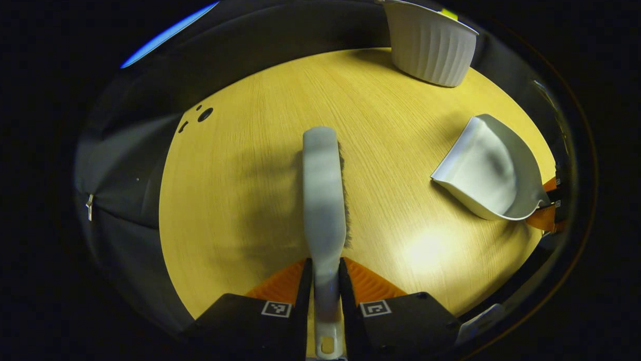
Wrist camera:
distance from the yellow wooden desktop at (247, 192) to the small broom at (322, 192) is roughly 5.4 inches
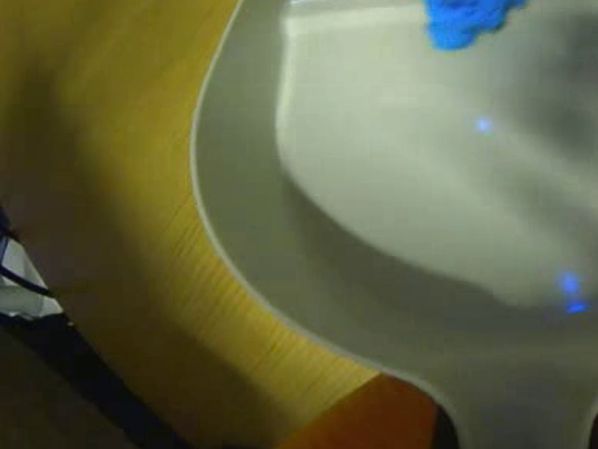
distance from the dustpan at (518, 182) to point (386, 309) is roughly 2.6 inches
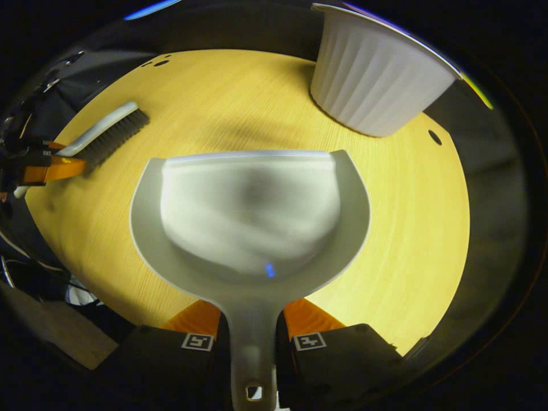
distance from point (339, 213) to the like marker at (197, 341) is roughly 6.6 inches
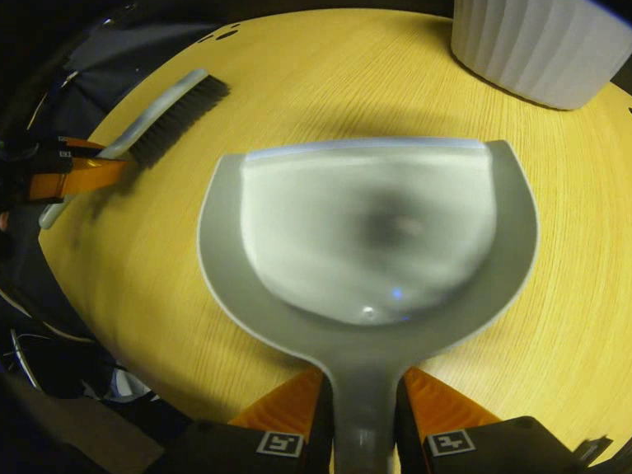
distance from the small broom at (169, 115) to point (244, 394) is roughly 13.9 inches
